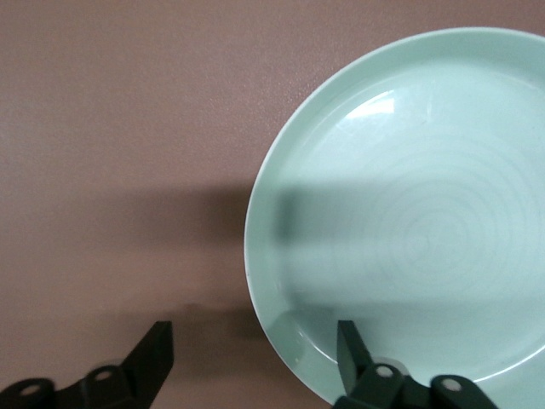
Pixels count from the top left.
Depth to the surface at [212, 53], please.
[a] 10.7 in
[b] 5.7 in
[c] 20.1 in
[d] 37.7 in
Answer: [b] 5.7 in
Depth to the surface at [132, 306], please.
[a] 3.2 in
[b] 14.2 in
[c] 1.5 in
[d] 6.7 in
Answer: [d] 6.7 in
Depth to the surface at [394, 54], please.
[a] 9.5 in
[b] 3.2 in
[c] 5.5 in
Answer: [c] 5.5 in
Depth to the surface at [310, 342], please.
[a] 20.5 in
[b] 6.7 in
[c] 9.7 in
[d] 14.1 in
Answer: [b] 6.7 in
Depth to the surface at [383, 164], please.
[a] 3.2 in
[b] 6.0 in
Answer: [b] 6.0 in
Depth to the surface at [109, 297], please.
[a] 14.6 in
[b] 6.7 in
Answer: [b] 6.7 in
